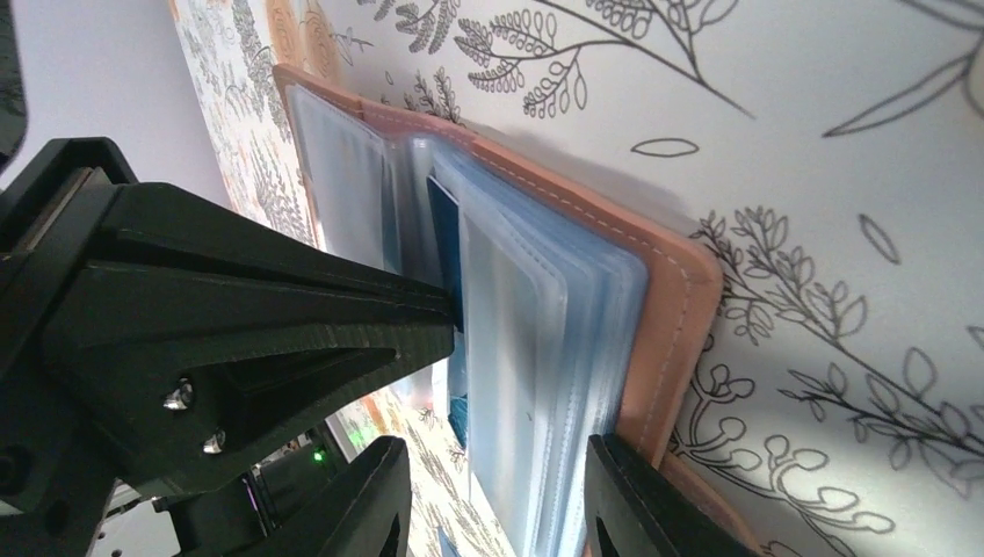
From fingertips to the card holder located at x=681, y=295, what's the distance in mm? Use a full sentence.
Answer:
Distance from the claw tips to the card holder located at x=681, y=295 is estimated at 48 millimetres.
